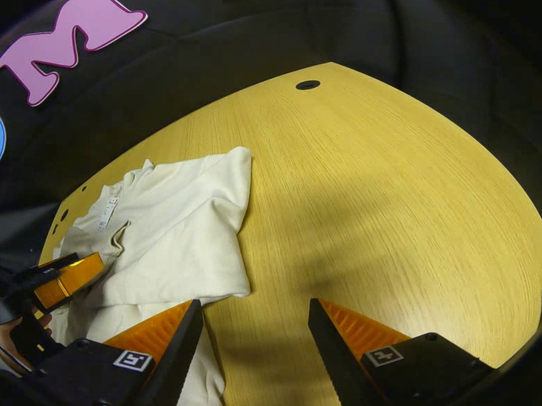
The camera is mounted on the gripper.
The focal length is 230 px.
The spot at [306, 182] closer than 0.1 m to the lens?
Nope
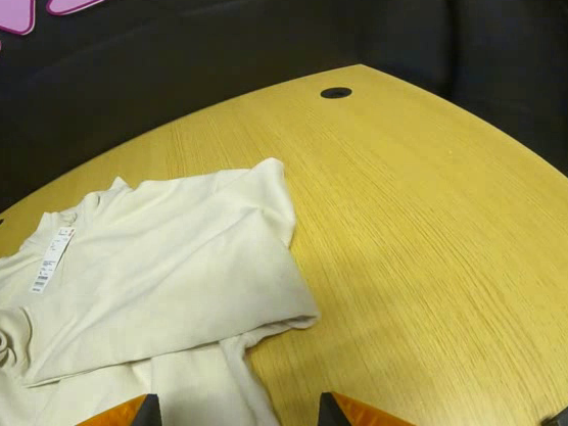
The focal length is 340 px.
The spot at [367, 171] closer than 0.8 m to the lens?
Yep
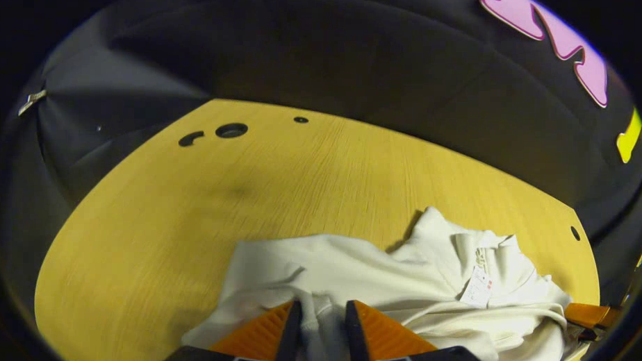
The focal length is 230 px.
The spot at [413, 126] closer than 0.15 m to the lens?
Nope
